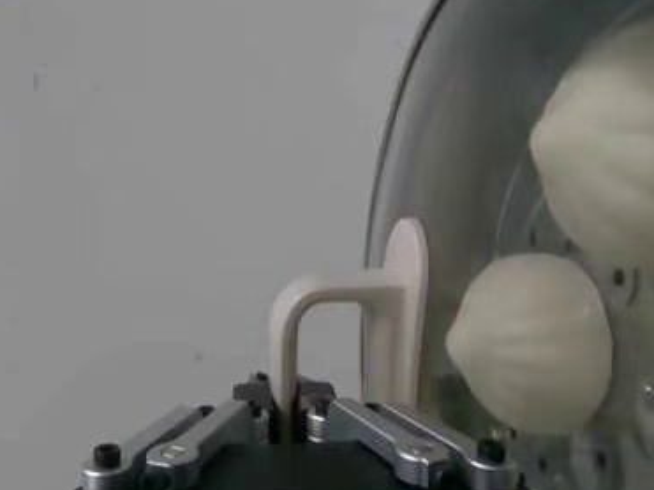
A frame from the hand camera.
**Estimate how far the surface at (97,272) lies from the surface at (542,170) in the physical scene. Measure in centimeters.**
38 cm or so.

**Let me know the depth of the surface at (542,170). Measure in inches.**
Maybe 8 in.

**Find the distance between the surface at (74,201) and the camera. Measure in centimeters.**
Around 46 cm.

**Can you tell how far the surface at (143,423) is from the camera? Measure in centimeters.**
I'd say 48 cm.

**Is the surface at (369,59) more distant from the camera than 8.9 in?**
Yes

